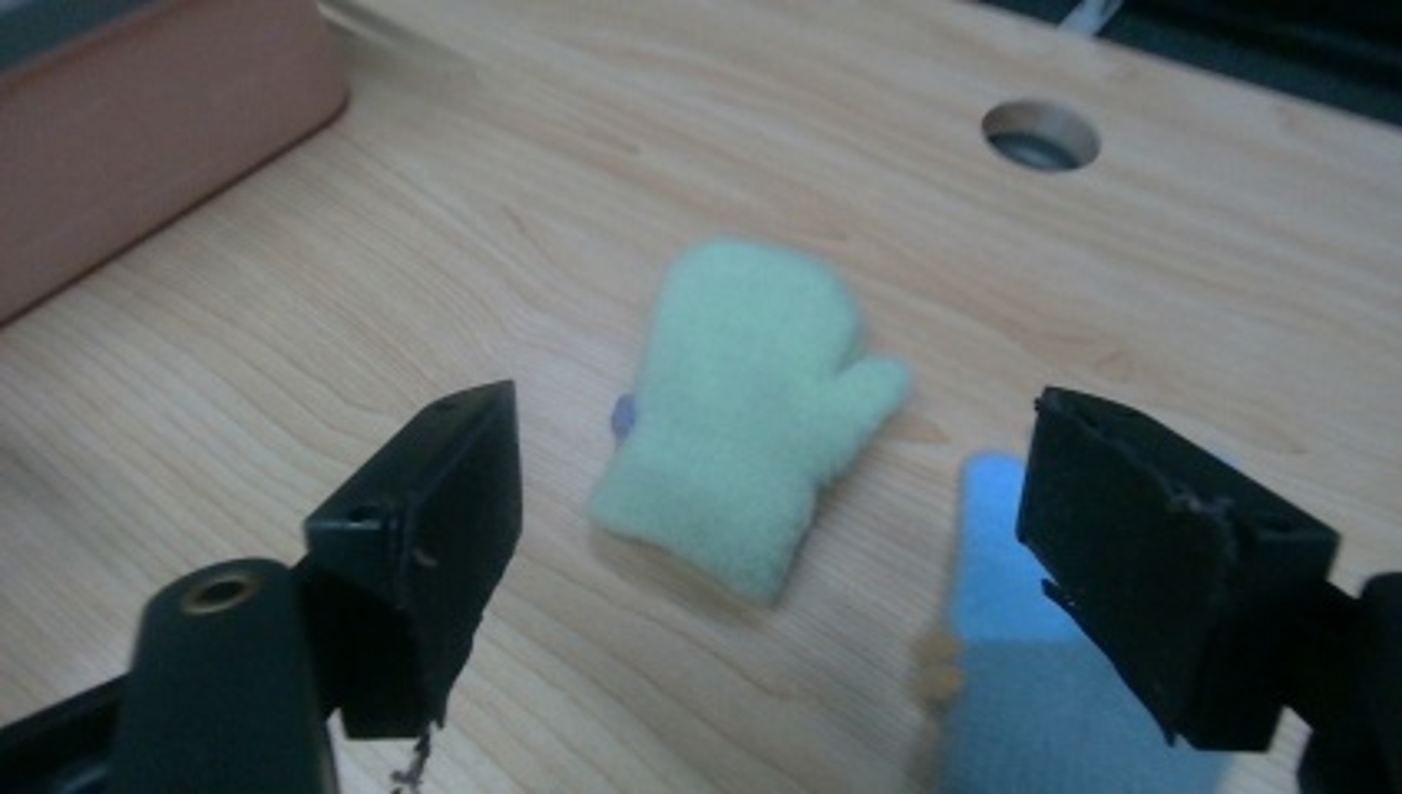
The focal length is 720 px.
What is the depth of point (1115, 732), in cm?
16.7
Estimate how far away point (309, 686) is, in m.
0.052
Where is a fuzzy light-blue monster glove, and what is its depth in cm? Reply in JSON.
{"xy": [765, 401], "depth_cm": 21.4}
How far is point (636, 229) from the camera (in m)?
0.281
